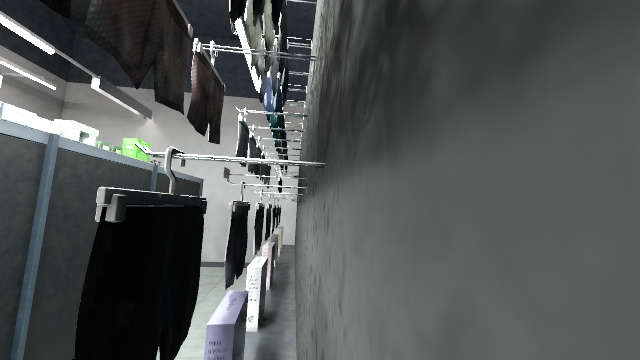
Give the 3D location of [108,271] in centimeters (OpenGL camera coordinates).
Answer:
(-19.9, -8.6, -23.5)

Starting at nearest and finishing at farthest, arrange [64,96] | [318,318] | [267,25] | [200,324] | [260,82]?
1. [318,318]
2. [267,25]
3. [260,82]
4. [200,324]
5. [64,96]

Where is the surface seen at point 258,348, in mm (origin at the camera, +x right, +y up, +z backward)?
(-225, -616, -913)

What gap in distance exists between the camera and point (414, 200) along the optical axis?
8.9 cm

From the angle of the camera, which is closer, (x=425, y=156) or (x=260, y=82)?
(x=425, y=156)

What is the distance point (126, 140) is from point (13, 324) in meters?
1.40

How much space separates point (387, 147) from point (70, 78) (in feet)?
20.92

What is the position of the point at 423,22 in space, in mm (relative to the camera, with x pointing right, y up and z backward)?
(37, 57, -90)

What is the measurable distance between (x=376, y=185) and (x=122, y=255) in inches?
10.58

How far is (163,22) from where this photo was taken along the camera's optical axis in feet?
1.45

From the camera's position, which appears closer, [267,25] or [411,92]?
[411,92]

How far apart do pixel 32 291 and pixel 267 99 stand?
153.7cm

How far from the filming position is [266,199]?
14.816 ft

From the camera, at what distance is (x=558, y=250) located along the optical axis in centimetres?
4.0

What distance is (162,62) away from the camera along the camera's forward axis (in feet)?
1.46

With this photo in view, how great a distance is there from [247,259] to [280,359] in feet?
12.40

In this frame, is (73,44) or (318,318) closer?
(318,318)

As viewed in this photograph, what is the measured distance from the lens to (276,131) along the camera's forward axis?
74.03 inches

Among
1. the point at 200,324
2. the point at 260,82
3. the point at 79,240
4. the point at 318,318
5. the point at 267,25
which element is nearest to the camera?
the point at 318,318

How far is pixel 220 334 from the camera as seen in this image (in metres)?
0.54

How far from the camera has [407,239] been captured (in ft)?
0.30

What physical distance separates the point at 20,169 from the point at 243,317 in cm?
140.6

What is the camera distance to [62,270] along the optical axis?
1456 millimetres
